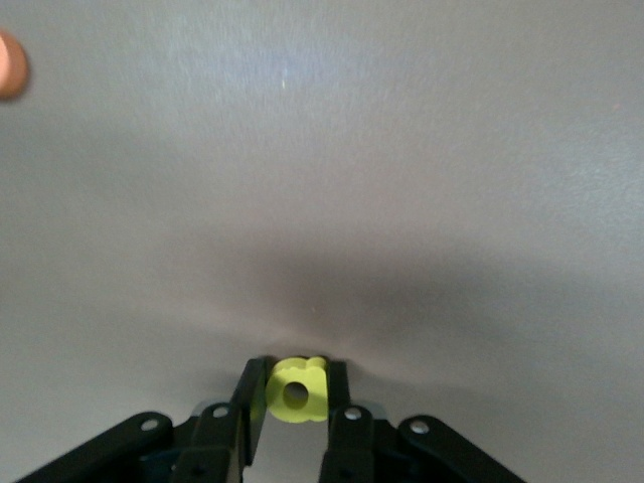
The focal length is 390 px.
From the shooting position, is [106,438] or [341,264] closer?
[106,438]

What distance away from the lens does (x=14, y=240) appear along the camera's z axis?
159mm

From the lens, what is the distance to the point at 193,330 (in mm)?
163

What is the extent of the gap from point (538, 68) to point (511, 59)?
1.1 cm

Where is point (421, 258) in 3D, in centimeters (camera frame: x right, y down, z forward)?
(3.8, 0.6, 15.4)

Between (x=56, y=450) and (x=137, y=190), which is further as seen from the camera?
(x=56, y=450)

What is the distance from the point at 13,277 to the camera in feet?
0.529

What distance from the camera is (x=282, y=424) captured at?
0.168 meters

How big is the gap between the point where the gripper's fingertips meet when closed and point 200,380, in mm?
42

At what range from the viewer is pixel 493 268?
154 mm

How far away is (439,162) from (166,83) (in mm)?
107

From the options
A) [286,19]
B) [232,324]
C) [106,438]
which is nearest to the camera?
[106,438]

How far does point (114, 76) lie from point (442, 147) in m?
0.127

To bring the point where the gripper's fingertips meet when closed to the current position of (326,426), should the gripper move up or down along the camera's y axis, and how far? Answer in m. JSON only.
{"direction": "down", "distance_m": 0.020}

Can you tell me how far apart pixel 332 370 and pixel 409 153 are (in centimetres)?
8.7

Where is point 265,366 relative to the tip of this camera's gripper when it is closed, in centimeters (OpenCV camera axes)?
(-1.4, -0.9, -0.4)

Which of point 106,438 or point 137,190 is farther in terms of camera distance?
point 137,190

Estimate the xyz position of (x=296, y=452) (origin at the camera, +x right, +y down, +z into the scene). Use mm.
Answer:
(-12, 92, 171)

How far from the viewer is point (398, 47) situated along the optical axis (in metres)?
0.141

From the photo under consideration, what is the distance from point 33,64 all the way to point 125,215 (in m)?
0.065

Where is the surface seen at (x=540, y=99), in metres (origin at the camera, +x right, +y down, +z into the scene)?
(0.080, -0.053, 0.142)

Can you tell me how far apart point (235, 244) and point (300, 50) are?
0.253 feet

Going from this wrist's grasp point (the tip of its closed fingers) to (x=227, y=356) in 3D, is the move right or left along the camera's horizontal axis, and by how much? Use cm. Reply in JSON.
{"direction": "left", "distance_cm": 3.0}

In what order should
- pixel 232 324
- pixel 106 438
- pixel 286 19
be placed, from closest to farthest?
1. pixel 106 438
2. pixel 286 19
3. pixel 232 324

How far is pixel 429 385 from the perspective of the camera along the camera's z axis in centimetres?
16.3

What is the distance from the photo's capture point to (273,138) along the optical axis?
148 mm

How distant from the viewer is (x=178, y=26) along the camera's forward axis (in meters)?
0.142
